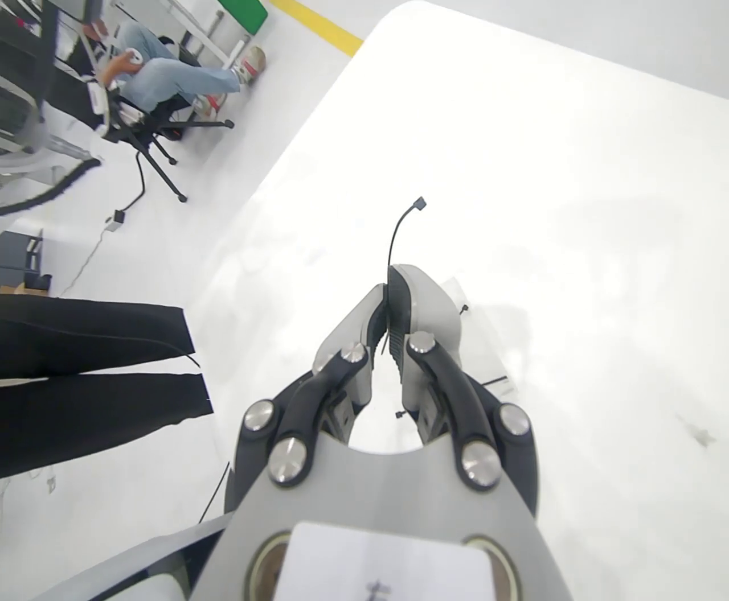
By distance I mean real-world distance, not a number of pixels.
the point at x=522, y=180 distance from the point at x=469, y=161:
2 in
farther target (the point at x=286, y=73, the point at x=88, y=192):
the point at x=88, y=192
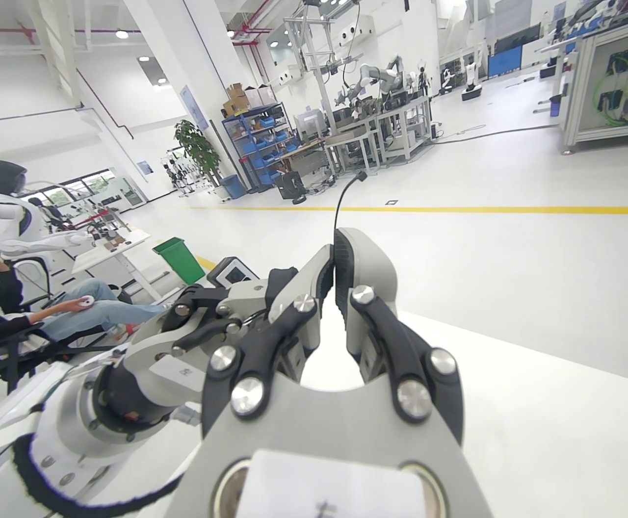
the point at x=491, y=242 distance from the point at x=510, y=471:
60 in
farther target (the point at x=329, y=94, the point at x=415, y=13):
the point at x=415, y=13
